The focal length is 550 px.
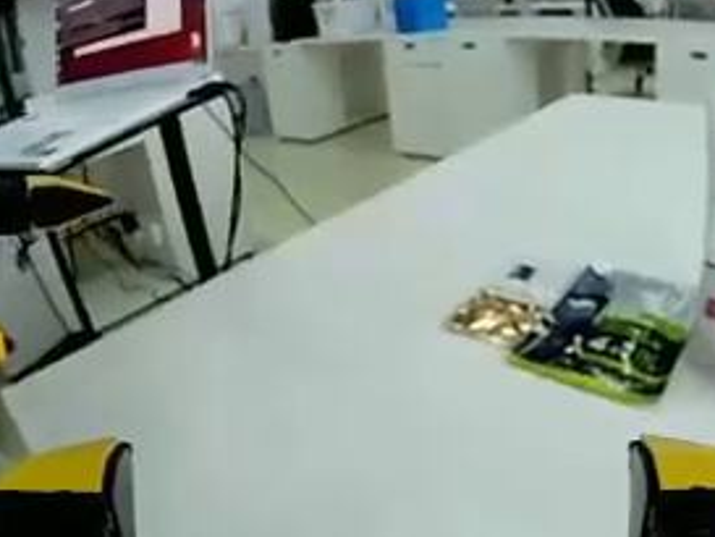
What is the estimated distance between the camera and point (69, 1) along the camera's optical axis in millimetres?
664

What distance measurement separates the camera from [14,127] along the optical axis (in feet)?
2.02

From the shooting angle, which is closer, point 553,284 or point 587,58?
point 553,284

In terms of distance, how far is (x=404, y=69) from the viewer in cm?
294.5

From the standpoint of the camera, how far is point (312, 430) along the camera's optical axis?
0.35 metres

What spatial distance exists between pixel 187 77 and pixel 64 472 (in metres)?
0.56

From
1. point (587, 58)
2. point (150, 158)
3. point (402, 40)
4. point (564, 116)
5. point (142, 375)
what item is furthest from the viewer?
point (587, 58)

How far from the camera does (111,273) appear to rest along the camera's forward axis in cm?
224.5

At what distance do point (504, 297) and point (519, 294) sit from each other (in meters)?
0.01

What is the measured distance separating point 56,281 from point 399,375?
1.58 m

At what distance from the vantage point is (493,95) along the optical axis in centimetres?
273.6

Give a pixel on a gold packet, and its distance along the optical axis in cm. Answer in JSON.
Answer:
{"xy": [501, 315], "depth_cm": 43.9}

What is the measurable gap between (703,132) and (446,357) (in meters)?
0.75

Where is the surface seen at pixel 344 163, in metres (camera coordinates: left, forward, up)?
(0.081, 3.305, 0.632)

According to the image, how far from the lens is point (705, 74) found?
1.86m

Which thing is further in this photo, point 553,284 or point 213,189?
point 213,189

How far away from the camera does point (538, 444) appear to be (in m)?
0.31

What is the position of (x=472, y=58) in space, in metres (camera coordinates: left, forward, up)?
(-0.598, 2.687, 1.083)
